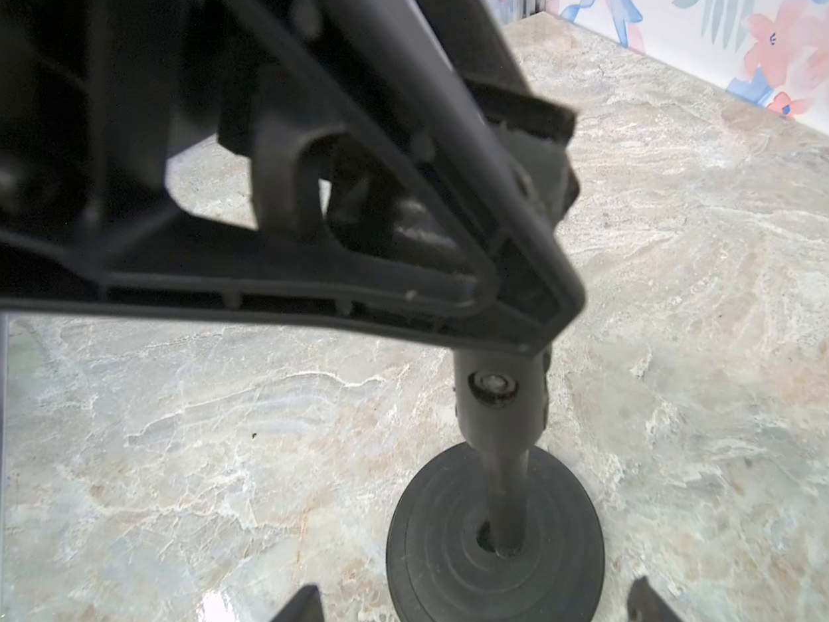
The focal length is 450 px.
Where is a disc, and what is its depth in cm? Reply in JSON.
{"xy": [493, 614], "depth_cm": 21.7}
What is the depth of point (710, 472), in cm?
25.8
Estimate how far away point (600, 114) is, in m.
0.493
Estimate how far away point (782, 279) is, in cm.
33.9
